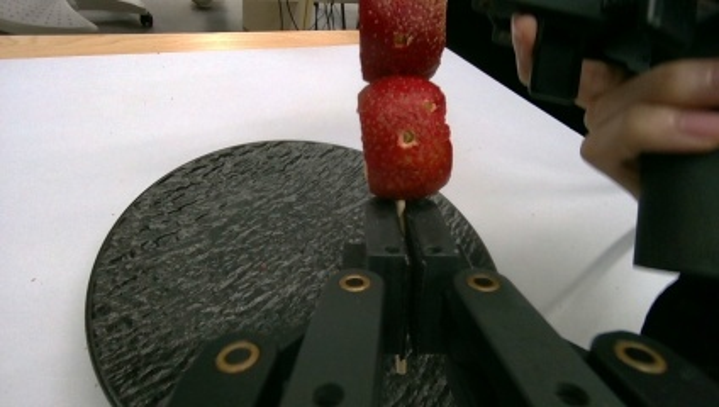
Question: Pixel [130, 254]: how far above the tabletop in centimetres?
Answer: Measured up from the tabletop, pixel [130, 254] is at 2.1cm.

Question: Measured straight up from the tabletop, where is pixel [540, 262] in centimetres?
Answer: Relative to the tabletop, the height of pixel [540, 262] is 0.0cm.

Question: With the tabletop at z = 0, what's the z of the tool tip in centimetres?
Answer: The tool tip's height over the tabletop is 10.0cm.

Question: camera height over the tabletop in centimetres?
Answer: The camera is 17.9cm above the tabletop.

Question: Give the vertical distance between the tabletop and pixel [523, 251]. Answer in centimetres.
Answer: Relative to the tabletop, the height of pixel [523, 251] is 0.0cm.

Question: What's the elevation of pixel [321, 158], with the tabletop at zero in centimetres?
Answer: Relative to the tabletop, the height of pixel [321, 158] is 1.9cm.

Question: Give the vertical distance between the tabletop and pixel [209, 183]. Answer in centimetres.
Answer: Measured up from the tabletop, pixel [209, 183] is at 1.8cm.

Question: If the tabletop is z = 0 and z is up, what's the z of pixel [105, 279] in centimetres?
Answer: Relative to the tabletop, the height of pixel [105, 279] is 2.3cm.

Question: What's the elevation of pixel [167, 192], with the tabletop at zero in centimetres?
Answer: Relative to the tabletop, the height of pixel [167, 192] is 2.1cm.

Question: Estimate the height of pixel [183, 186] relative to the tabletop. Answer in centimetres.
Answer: Measured up from the tabletop, pixel [183, 186] is at 2.0cm.

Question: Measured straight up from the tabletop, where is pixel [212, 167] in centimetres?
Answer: Pixel [212, 167] is 2.0cm above the tabletop.

